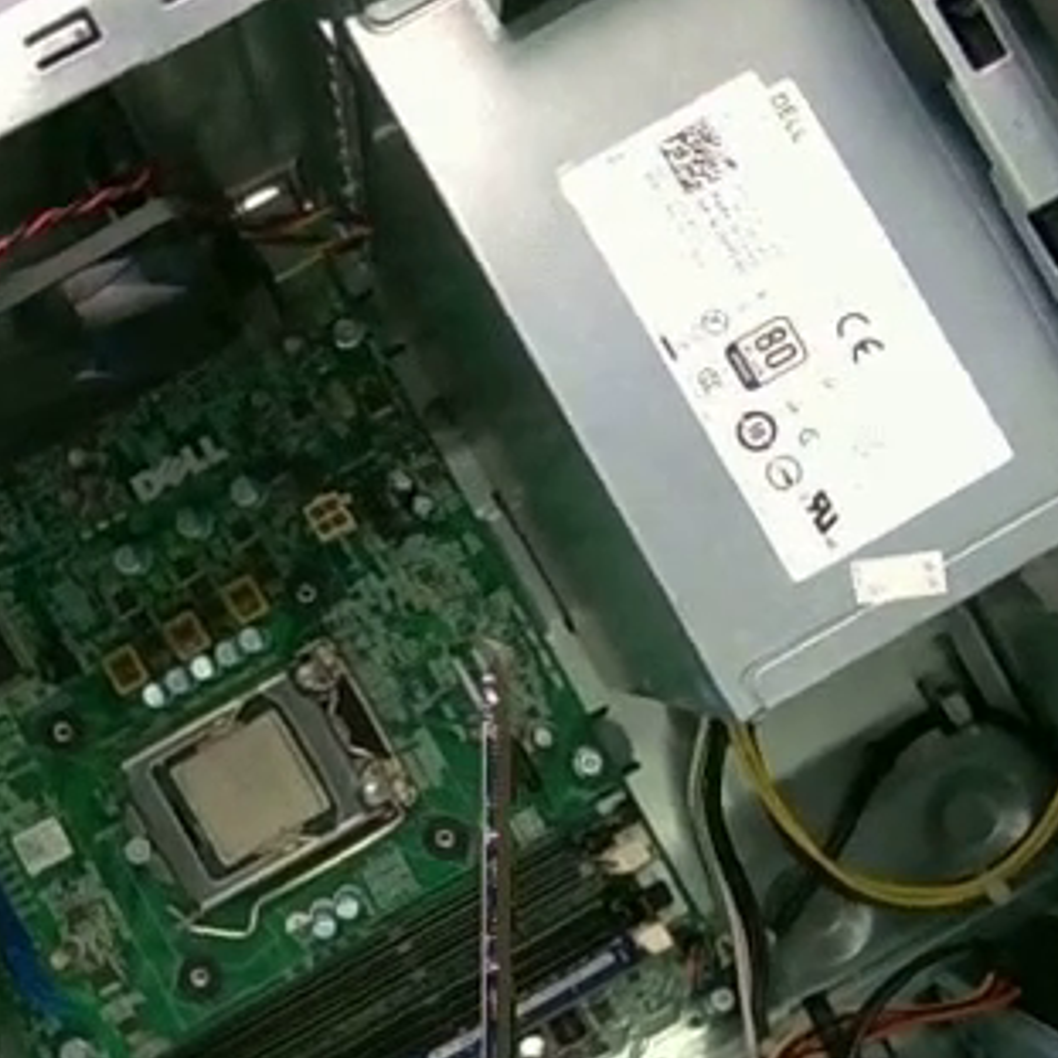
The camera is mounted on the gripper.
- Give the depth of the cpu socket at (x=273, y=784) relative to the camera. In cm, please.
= 35.4
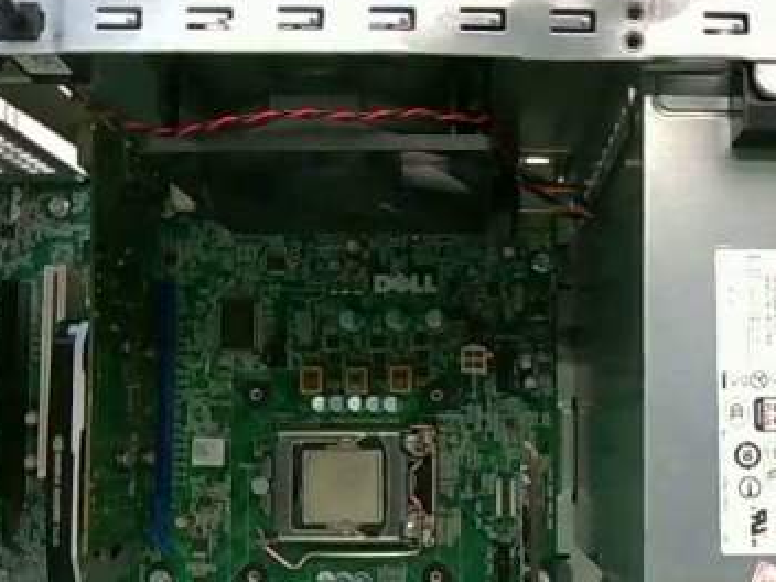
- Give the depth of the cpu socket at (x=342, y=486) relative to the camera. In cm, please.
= 35.6
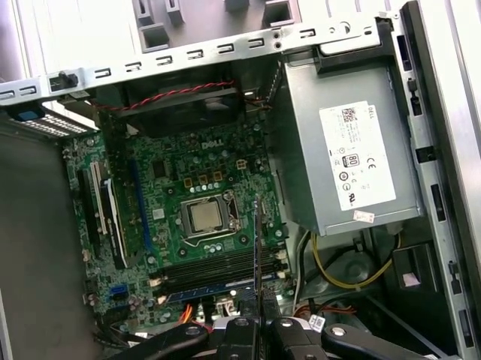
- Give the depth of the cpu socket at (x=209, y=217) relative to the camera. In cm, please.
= 35.5
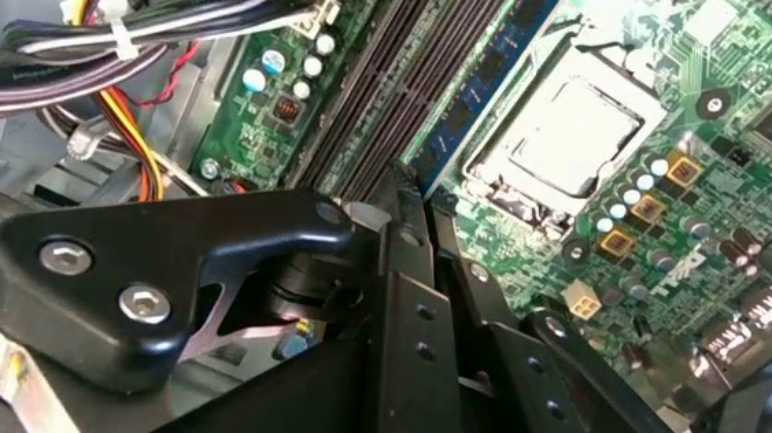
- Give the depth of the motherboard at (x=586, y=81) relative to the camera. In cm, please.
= 18.8
